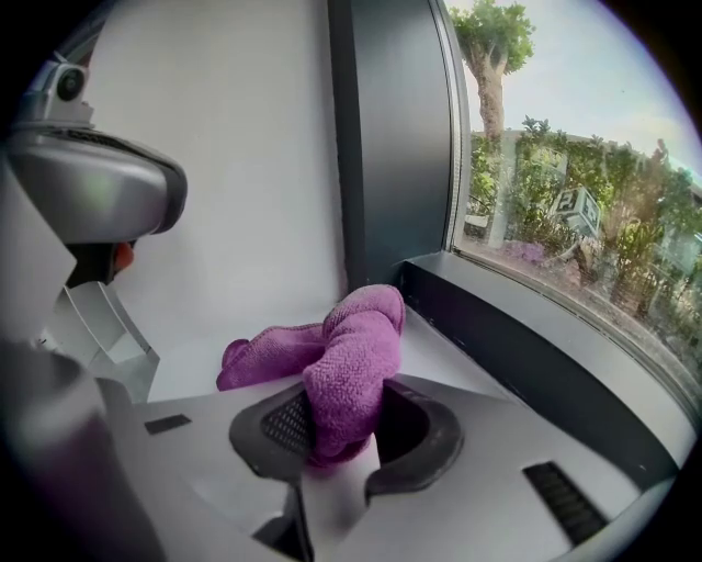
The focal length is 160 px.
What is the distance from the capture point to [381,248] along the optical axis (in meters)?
0.15

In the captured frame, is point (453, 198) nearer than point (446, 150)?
No

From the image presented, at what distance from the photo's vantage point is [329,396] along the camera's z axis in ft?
0.21

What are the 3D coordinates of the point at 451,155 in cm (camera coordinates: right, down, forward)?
(10.7, -13.9, 13.5)

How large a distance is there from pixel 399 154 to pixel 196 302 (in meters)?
0.23

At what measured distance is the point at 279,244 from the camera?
148mm

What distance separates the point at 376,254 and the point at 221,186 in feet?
0.48

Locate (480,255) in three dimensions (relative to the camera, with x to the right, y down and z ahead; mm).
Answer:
(153, -36, 165)

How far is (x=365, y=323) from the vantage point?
0.09m

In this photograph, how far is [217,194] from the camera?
0.348ft

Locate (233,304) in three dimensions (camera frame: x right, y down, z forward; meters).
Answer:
(-0.123, 0.020, 0.151)

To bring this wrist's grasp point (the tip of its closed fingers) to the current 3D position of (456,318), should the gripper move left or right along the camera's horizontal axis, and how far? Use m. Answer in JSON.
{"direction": "right", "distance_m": 0.097}

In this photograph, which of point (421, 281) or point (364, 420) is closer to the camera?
point (364, 420)

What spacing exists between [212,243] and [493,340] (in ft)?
0.79

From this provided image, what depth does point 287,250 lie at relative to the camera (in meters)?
0.15

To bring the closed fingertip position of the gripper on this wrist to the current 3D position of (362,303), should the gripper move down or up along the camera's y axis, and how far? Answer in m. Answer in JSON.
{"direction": "up", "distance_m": 0.041}

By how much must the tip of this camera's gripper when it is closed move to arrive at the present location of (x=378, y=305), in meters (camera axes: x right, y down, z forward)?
(0.026, -0.039, 0.005)

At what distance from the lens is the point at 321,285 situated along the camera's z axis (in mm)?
189

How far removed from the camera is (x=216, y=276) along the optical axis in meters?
0.13

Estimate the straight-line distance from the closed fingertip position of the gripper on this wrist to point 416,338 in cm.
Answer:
7.9

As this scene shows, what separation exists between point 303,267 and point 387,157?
12.8cm

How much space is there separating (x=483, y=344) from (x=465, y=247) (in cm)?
12.7

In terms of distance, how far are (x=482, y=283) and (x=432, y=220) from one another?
3.31 inches

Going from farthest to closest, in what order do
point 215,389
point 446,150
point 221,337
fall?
point 221,337 > point 446,150 > point 215,389

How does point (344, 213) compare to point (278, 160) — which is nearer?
point (278, 160)

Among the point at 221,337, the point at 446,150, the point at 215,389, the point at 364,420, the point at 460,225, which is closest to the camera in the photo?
the point at 364,420

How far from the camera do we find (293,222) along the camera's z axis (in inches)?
5.72
